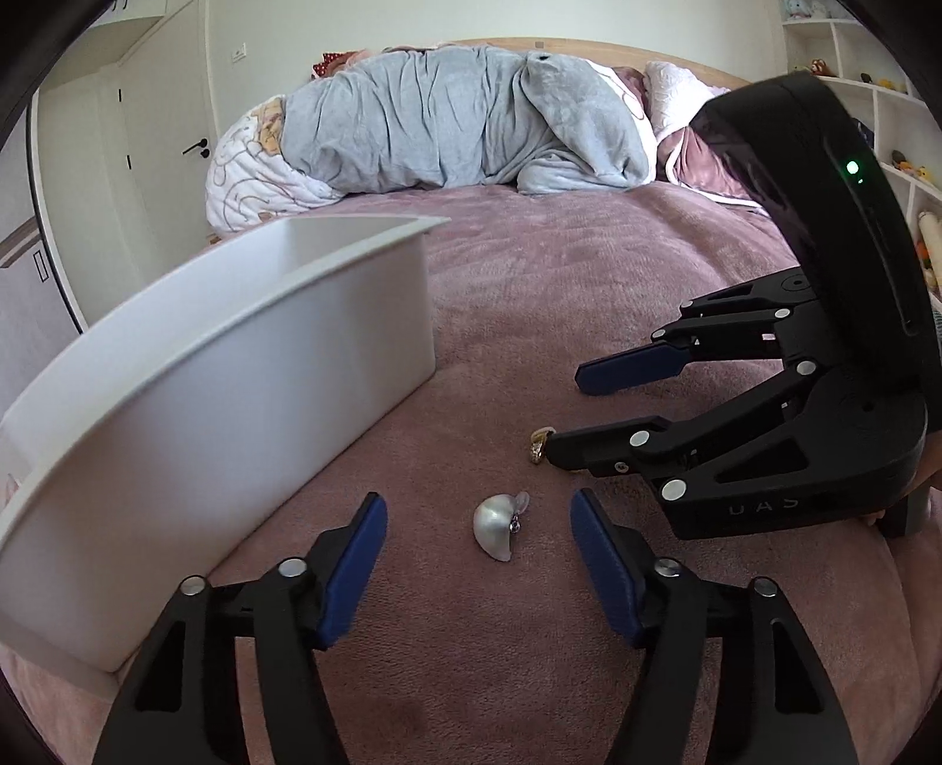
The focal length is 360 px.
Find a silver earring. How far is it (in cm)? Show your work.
Position in the image: (498, 514)
Endpoints: (486, 552), (506, 494)
Apparent size = sqrt((506 - 486)^2 + (552 - 494)^2) = 61 px
Physical size ≈ 2.3 cm
Depth = focal length * physical size / apparent size = 360 * 2.3 / 61 = 13.6 cm
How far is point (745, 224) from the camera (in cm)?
37.9
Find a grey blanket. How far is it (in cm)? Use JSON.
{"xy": [446, 117], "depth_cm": 60.5}
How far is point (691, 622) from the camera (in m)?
0.052
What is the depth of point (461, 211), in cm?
52.4
